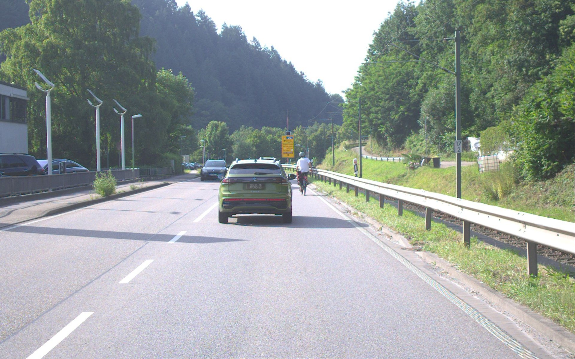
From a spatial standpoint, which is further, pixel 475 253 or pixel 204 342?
pixel 475 253

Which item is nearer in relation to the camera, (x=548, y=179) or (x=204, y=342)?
(x=204, y=342)

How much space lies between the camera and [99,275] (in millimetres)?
13212

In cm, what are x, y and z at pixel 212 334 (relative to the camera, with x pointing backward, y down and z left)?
(-880, 136, 63)

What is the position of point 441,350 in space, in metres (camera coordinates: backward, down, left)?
(-8.24, 1.39, -1.25)

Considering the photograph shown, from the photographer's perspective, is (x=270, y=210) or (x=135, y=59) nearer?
(x=270, y=210)

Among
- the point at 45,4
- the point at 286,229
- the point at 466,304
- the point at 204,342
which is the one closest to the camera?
the point at 204,342

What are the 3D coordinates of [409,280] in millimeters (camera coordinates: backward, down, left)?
(-12723, 1292, -1532)

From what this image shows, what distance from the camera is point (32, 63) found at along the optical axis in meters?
74.3

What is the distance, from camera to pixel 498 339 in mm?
8654

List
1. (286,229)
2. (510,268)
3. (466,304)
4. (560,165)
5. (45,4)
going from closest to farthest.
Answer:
(466,304), (510,268), (286,229), (560,165), (45,4)

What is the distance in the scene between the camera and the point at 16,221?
23159 mm

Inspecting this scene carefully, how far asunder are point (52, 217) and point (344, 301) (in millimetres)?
15519

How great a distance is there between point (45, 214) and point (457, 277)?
15.1 metres

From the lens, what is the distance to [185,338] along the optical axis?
863 cm

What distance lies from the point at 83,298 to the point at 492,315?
435 cm

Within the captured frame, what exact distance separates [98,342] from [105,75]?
67.6 m

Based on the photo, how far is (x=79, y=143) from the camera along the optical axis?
248ft

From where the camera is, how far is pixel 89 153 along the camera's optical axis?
7514 cm

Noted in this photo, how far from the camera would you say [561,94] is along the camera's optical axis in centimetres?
4307

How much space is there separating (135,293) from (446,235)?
8209 millimetres

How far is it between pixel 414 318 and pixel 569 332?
1.57 m

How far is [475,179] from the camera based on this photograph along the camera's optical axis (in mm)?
59424
